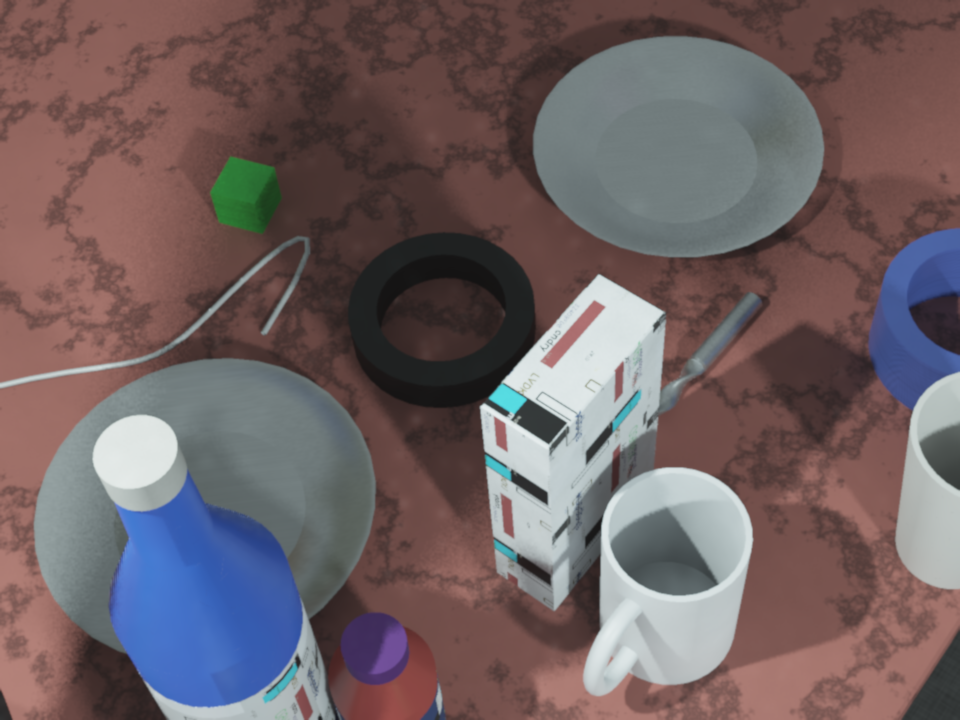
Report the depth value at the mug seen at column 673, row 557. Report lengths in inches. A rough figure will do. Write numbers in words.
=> thirty-four inches
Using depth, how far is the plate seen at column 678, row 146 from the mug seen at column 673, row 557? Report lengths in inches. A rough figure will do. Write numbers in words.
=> eleven inches
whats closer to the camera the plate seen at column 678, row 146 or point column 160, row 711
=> point column 160, row 711
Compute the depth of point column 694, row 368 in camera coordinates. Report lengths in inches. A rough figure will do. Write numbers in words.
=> thirty-six inches
